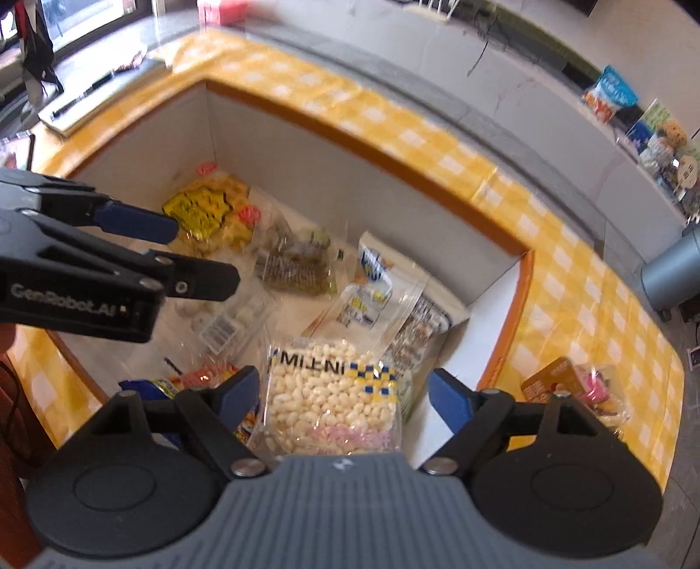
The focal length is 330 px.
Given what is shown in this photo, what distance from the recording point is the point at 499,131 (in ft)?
3.786

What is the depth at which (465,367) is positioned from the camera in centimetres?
18.9

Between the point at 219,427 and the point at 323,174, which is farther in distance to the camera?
the point at 323,174

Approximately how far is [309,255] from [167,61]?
0.450 meters

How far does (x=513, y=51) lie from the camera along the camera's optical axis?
0.990m

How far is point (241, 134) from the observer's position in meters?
0.245

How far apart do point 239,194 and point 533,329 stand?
0.311 meters

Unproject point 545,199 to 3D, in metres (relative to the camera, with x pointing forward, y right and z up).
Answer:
(1.026, 0.744, 0.361)

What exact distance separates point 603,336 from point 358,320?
0.323 metres

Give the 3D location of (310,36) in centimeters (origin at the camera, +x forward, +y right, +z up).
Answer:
(128.3, -17.9, 131.9)

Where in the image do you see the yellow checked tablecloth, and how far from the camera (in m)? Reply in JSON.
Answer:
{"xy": [569, 271], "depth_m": 0.343}

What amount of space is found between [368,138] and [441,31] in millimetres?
1149

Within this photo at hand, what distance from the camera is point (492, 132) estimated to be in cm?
113.5

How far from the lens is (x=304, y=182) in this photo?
25.5 cm

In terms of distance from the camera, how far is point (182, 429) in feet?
0.243

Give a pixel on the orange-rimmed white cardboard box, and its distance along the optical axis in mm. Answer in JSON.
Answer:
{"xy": [503, 245], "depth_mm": 198}

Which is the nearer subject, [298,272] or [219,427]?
[219,427]

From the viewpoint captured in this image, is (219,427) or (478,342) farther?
(478,342)

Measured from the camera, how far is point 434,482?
2.14 inches
